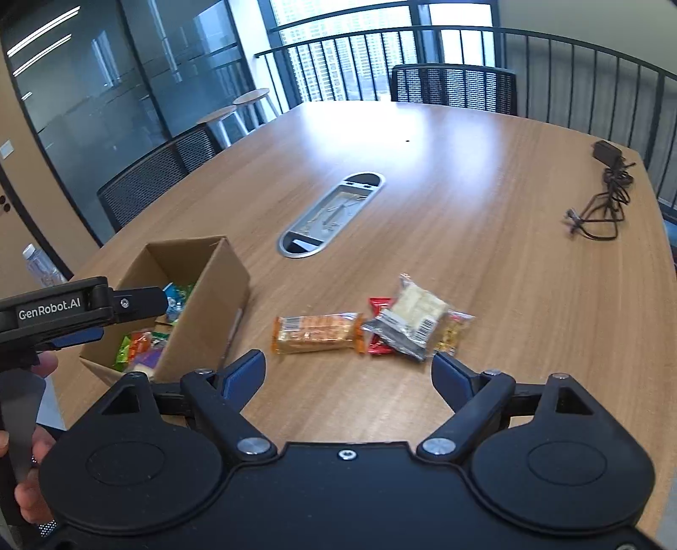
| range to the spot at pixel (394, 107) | 87.1 cm |
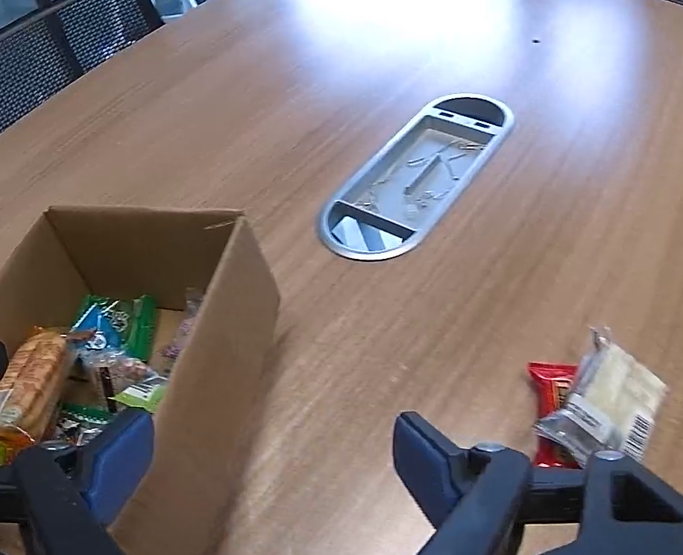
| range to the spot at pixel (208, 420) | 26.7 cm |
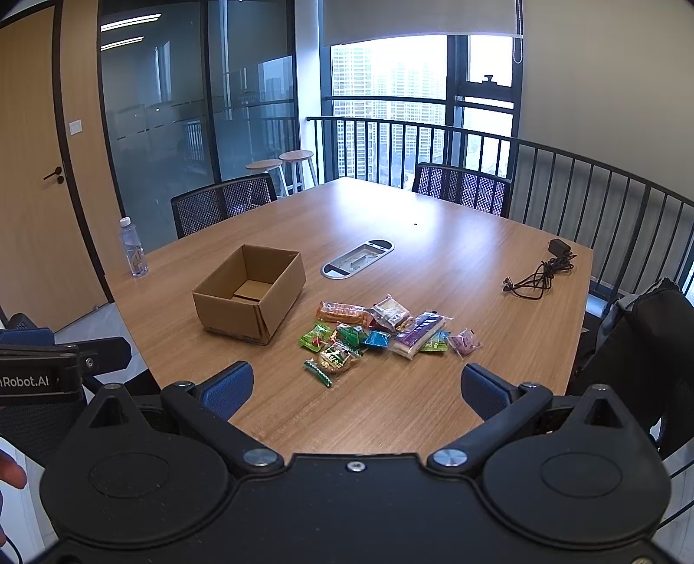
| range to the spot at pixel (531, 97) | 148.3 cm |
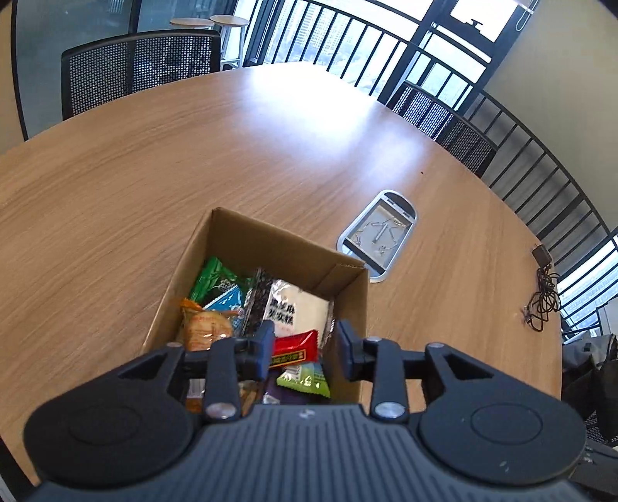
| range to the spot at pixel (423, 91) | 88.0 cm |
